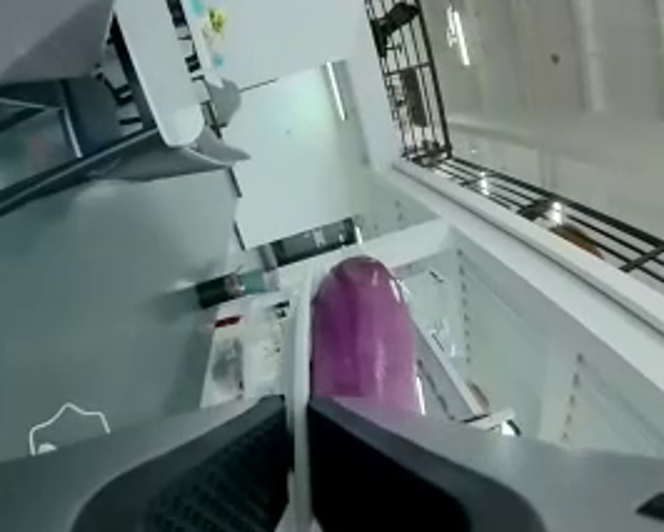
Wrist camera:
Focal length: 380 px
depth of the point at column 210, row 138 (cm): 216
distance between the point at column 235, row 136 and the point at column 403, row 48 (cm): 312
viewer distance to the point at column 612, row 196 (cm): 539
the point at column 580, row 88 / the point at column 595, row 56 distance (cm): 62
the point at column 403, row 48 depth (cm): 530
